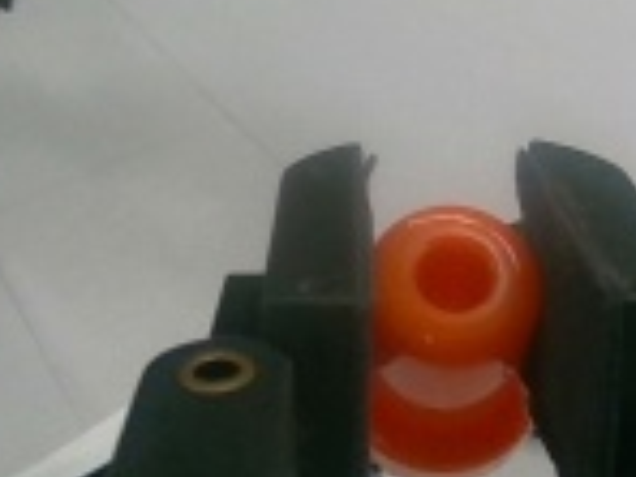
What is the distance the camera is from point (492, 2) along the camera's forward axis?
1.236 ft

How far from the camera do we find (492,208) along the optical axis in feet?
0.926

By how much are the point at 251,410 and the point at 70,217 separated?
0.244 metres

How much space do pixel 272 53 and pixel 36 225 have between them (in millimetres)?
117

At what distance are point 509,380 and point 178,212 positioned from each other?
21.1 cm

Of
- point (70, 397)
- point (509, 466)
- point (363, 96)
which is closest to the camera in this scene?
point (509, 466)

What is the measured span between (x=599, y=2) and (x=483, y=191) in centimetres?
13.1

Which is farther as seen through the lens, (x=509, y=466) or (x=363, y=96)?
(x=363, y=96)

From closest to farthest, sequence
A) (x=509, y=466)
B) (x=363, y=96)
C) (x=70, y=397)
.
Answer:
(x=509, y=466), (x=70, y=397), (x=363, y=96)

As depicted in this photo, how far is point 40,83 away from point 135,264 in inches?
4.56

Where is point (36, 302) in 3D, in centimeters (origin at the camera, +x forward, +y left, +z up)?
(27.1, 7.9, -1.8)

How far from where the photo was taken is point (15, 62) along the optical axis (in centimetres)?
37.2

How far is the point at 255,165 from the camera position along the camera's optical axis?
0.309 metres

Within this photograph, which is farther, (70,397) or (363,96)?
(363,96)

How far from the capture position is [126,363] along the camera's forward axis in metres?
0.251

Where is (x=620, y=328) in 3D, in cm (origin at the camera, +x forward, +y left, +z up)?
(7.2, -2.4, -0.7)

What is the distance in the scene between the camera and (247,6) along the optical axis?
1.286ft

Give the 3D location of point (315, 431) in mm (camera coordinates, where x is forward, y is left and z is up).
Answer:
(76, 0, -15)

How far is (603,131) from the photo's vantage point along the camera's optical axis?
0.306 m

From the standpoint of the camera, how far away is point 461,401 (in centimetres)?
9.4

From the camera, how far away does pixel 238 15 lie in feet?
1.267

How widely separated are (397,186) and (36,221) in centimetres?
11.4
